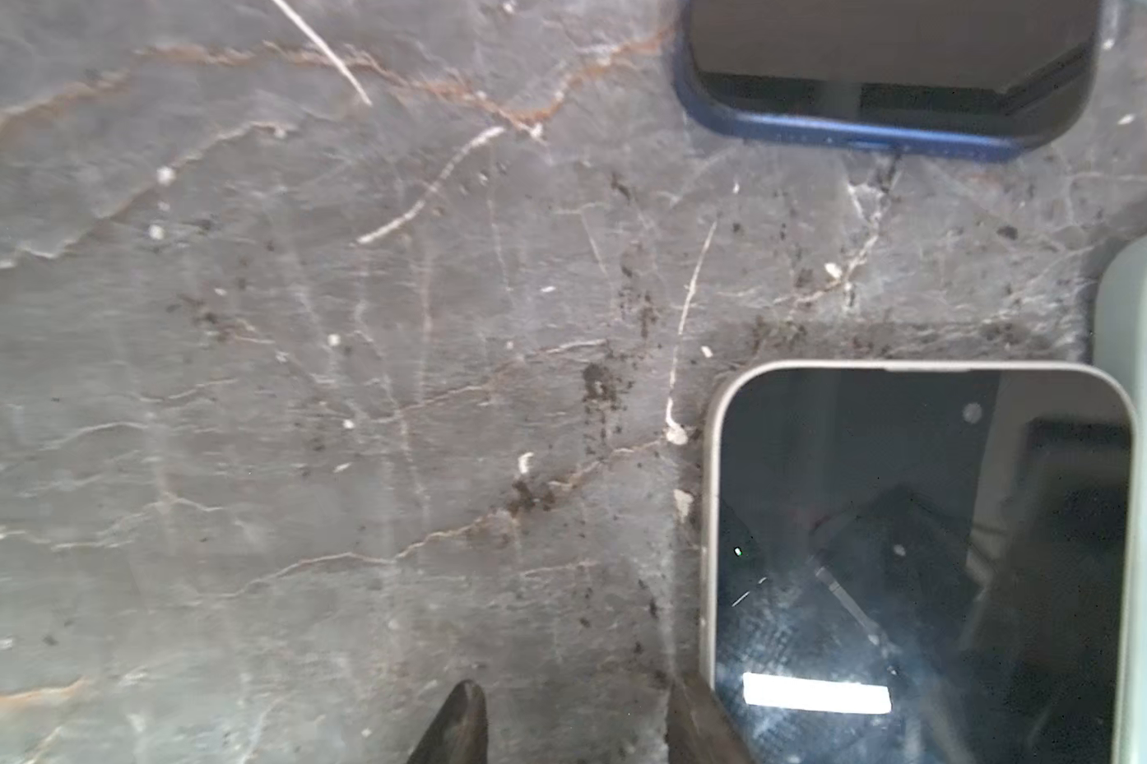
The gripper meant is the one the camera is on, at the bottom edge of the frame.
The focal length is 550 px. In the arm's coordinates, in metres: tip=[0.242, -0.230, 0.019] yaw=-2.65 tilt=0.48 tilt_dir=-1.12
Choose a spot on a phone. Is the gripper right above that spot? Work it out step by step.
Phone: at (915, 497)
Where the gripper would land: (571, 696)
Error right in the image ≈ 0.059 m
Error up in the image ≈ 0.035 m
Image right, in the arm's axes = (cos(yaw), sin(yaw)) = (cos(-2.65), sin(-2.65)) = (-0.882, -0.472)
Image up, in the arm's axes = (-sin(yaw), cos(yaw)) = (0.472, -0.882)
Move = error right × image right + error up × image up = 0.059 × (-0.882, -0.472) + 0.035 × (0.472, -0.882) = (-0.036, -0.059) m
New position = tip + move = (0.242, -0.230) + (-0.036, -0.059) = (0.206, -0.289) m
Length of the move = √((-0.036)² + (-0.059)²) = 0.069 m
Lined up (within 0.02 m)? 0.069 ≥ 0.02, so no
